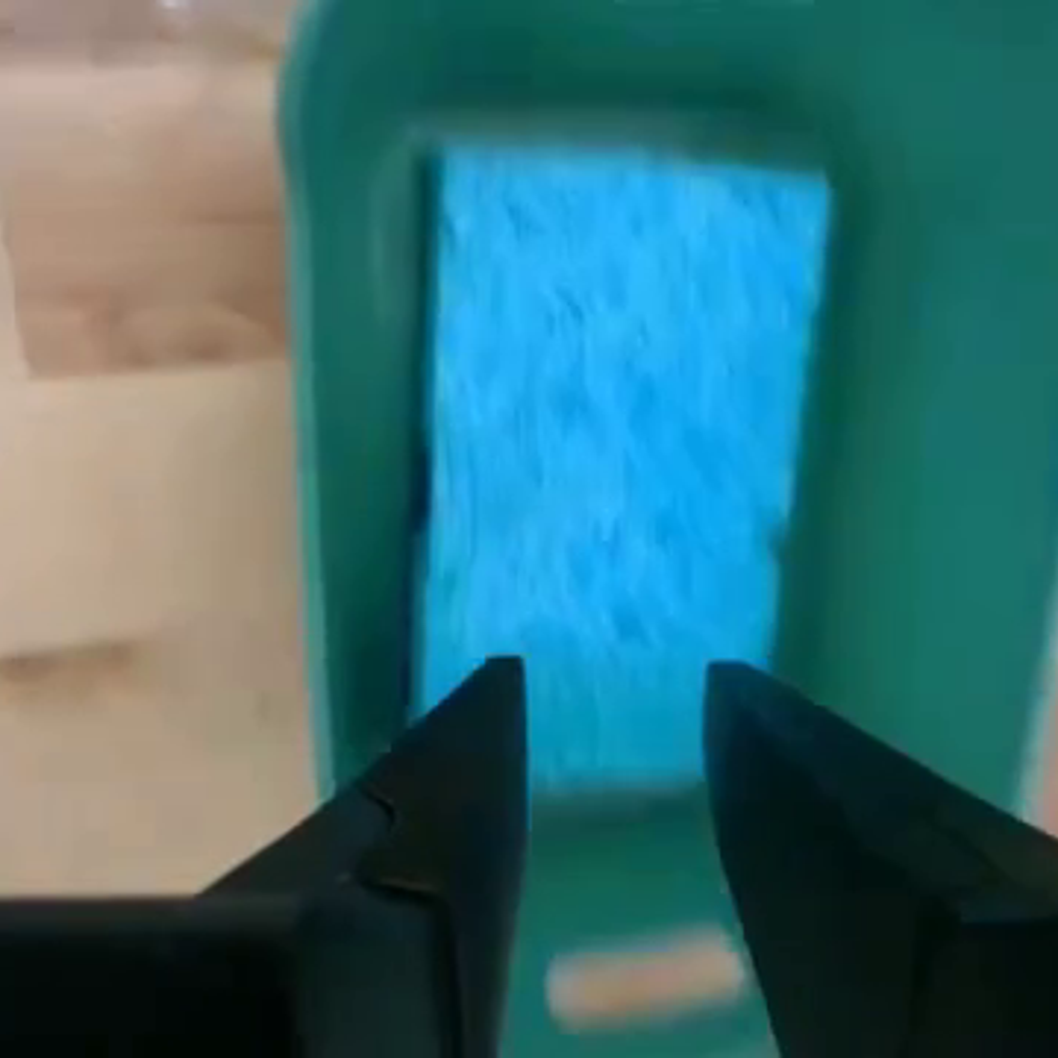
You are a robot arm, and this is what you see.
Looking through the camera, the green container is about 12.6 cm away.
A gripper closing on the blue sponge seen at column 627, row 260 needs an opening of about 5.9 cm.
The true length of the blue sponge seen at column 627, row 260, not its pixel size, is 10.5 cm.
